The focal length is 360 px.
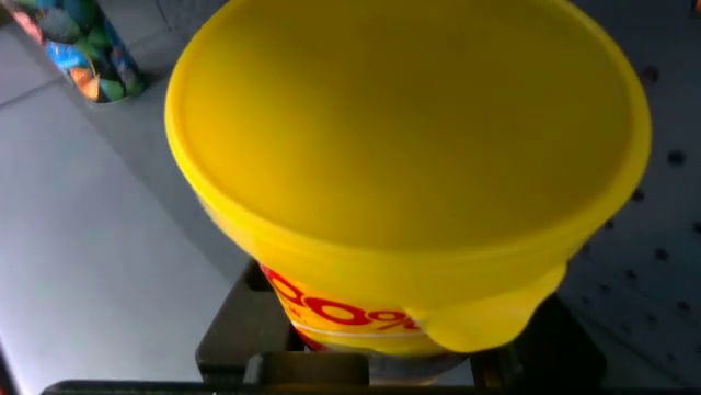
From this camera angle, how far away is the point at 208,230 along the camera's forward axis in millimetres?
286

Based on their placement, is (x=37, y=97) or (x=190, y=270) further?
(x=37, y=97)

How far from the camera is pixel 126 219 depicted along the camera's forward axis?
29.6cm

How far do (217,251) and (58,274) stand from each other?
4.65 inches

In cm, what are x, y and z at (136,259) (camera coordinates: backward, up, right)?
(-27.3, -4.5, -16.0)

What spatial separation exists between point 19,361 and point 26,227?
0.117 metres

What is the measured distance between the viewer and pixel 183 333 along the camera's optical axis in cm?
23.7

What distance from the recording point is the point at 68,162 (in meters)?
0.342

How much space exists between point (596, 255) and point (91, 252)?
34.5cm

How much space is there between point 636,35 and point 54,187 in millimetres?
420

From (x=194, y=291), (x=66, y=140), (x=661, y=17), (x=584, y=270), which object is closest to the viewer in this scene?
(x=661, y=17)

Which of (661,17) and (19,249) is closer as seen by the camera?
(661,17)

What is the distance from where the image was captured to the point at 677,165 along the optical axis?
5.58 inches

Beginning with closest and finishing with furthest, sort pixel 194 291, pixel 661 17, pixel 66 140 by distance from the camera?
pixel 661 17 → pixel 194 291 → pixel 66 140

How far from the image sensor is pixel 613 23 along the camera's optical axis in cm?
12.9

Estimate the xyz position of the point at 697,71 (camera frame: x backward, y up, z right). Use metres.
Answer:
(-0.122, 0.044, 0.119)

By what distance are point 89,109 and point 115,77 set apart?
0.074 m

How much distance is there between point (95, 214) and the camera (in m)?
0.302

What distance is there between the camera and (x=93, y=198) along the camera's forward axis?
31.3cm

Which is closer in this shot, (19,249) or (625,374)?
(625,374)

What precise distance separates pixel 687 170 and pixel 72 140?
0.467m

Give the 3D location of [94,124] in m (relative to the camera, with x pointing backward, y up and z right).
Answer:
(-0.374, 0.080, -0.263)

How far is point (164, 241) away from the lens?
28.1 cm
